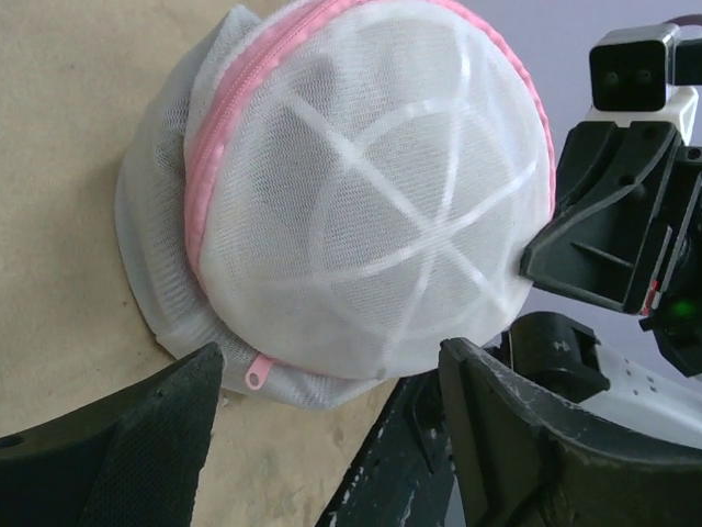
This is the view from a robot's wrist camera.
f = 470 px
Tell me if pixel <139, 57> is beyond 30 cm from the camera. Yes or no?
no
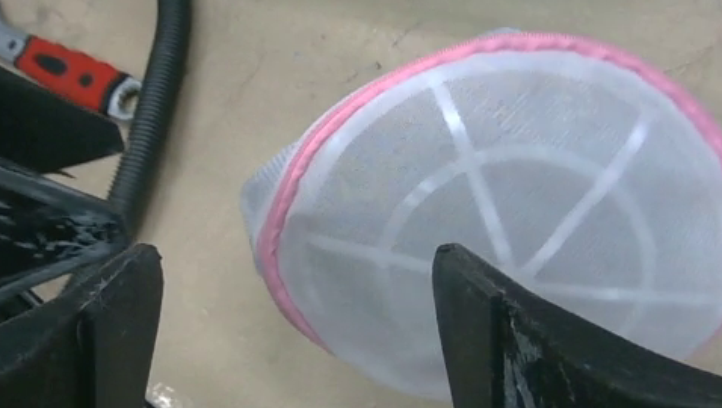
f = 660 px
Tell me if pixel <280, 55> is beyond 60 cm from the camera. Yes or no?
no
